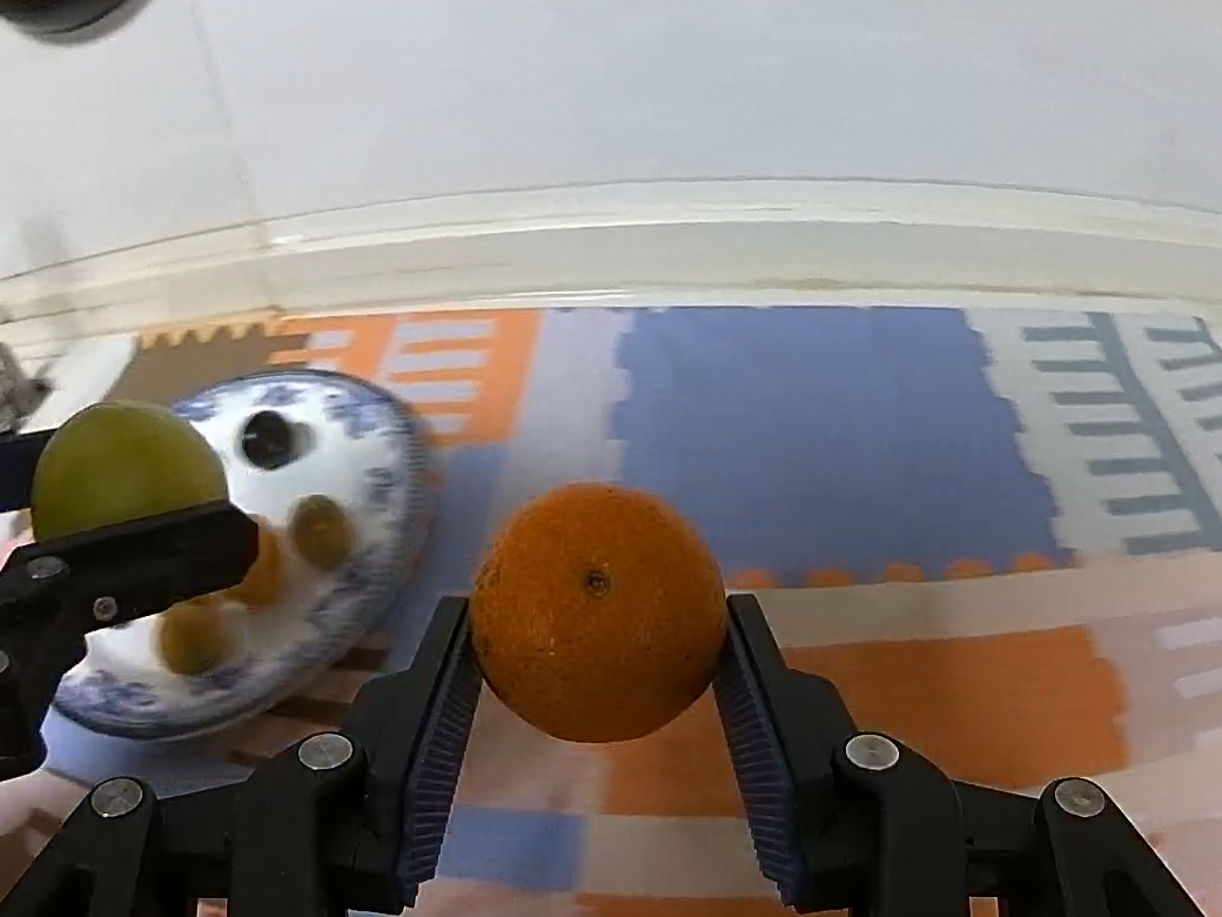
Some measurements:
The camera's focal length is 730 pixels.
Say which is nearer to the lens: the colorful mat @ (819, 412) or the apple @ (128, 476). Use a full sentence.
Answer: The colorful mat @ (819, 412) and the apple @ (128, 476) differ in depth, and the closer of them is the apple.
Which is nearer to us in this shot, the plate @ (398, 435) or the orange @ (596, 611)? Use a full sentence.
Answer: Of the two, the plate @ (398, 435) and the orange @ (596, 611), the one nearest the camera is the orange.
Please compute the straight-line distance between the orange @ (596, 611) and the plate @ (398, 435). Use a full sentence.
Answer: The distance from the orange @ (596, 611) to the plate @ (398, 435) is 0.239 m.
Let me know whether the orange @ (596, 611) exceeds 0.02 m in width.
Answer: yes
